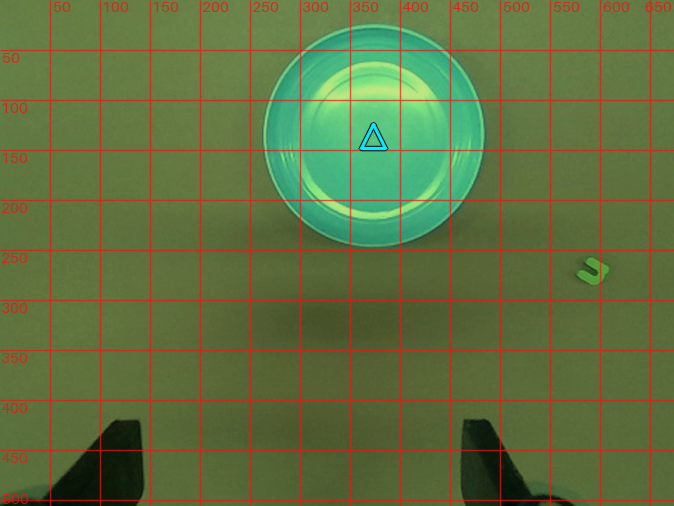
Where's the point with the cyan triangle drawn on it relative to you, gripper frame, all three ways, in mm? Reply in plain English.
43 mm to the right, 115 mm up and 351 mm forward in the hand's frame.
